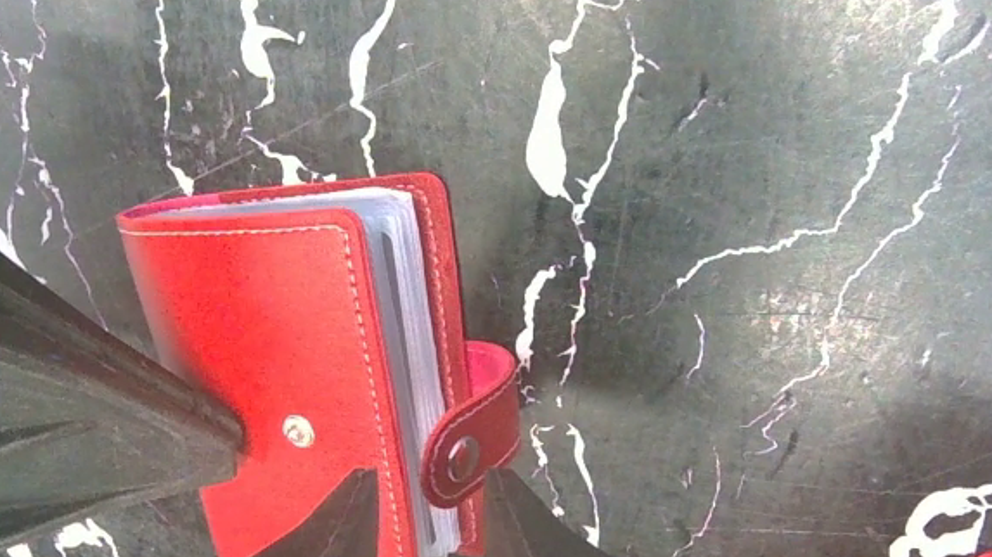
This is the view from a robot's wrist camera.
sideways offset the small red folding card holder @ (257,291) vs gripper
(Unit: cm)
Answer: left: 3 centimeters
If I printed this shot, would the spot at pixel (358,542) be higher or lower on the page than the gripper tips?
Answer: lower
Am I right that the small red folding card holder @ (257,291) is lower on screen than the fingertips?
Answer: no
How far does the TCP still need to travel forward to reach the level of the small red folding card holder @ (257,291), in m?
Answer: 0.04 meters
